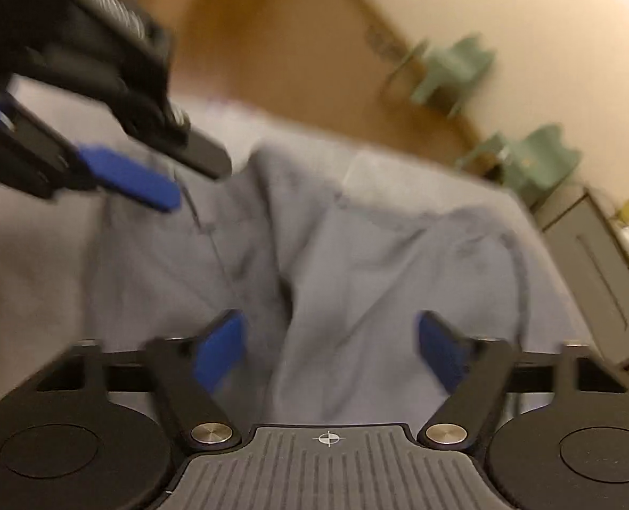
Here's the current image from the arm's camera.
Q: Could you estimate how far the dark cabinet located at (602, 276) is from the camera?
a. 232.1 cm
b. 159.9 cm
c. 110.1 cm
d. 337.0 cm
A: c.
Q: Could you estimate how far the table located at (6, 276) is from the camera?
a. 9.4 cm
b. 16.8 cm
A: b.
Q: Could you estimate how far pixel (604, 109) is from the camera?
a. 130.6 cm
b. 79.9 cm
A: a.
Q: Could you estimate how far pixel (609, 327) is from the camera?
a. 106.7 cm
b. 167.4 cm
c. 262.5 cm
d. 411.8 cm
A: a.
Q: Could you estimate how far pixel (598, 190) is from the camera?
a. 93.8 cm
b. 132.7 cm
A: b.
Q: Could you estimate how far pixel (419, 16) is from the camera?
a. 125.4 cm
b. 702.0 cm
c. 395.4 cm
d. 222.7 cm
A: d.
